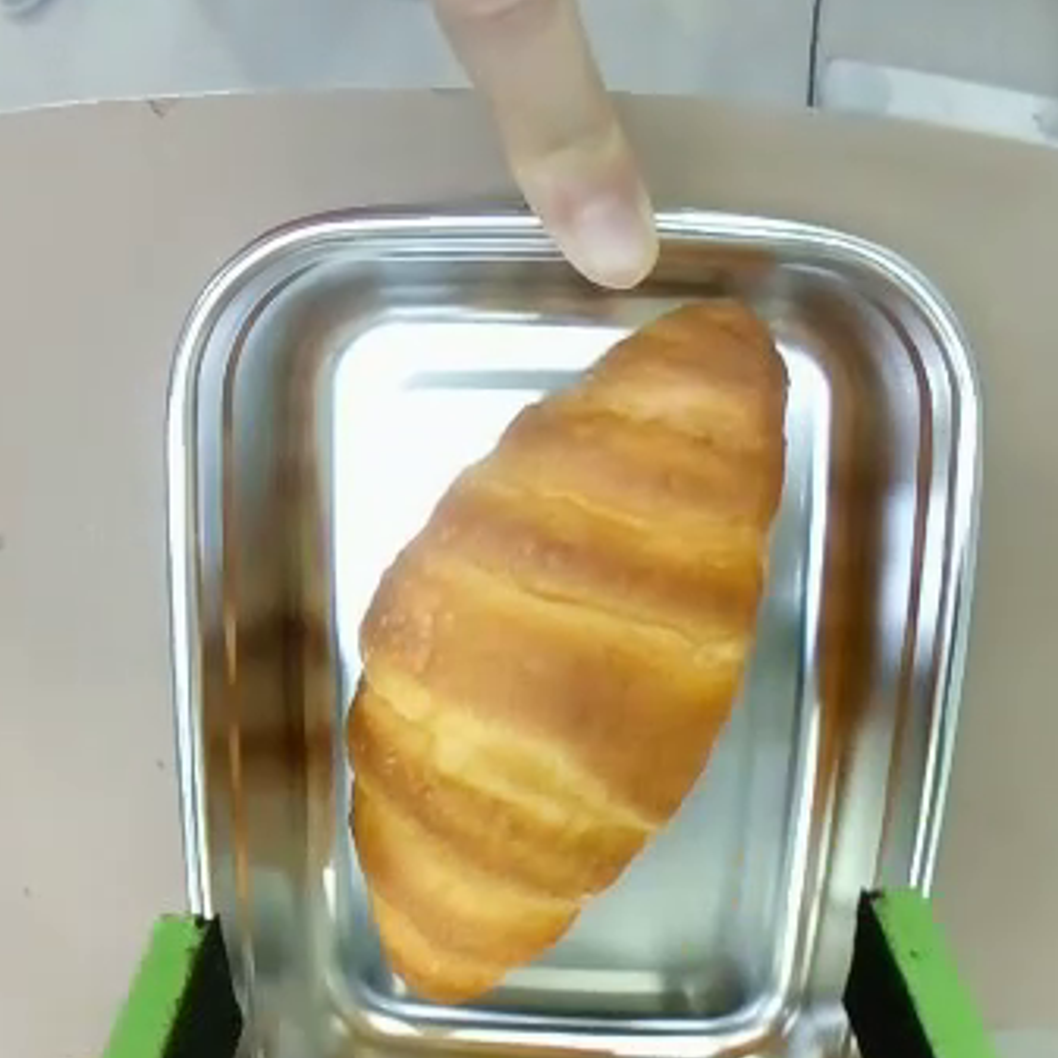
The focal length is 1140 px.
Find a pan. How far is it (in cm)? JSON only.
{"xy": [902, 789], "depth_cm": 18.5}
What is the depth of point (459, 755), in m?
0.190
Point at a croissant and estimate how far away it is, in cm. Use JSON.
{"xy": [566, 648], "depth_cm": 18.4}
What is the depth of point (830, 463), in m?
0.217
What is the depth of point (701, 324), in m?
0.193
